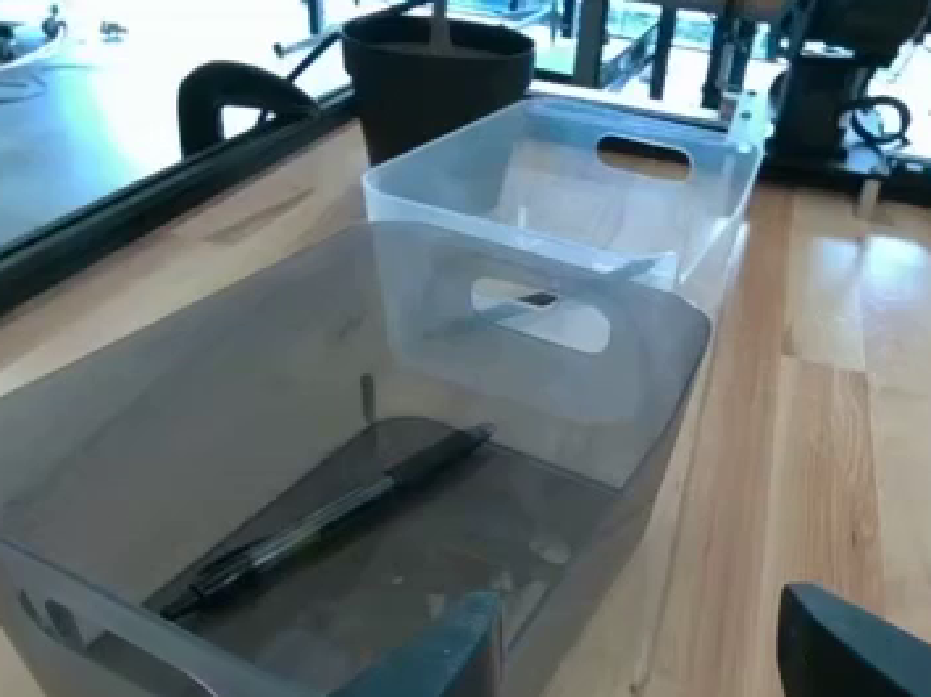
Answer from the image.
### Do you need to move left to be aligned with the grey translucent plastic bin near column 411, row 332?
Options: Yes | No
Yes

### Distance from the jaw tips to the grey translucent plastic bin near column 411, row 332 along the approach axis?
Options: 0.457 metres | 0.133 metres | 0.847 metres | 0.246 metres
0.246 metres

